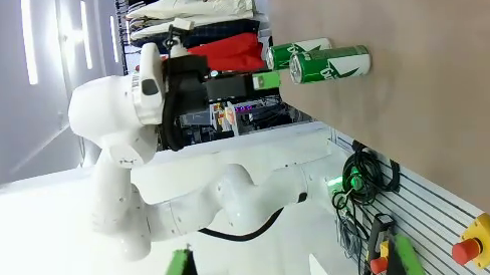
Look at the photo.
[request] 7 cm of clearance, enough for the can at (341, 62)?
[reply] yes
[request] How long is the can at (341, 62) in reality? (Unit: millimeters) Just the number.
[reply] 136
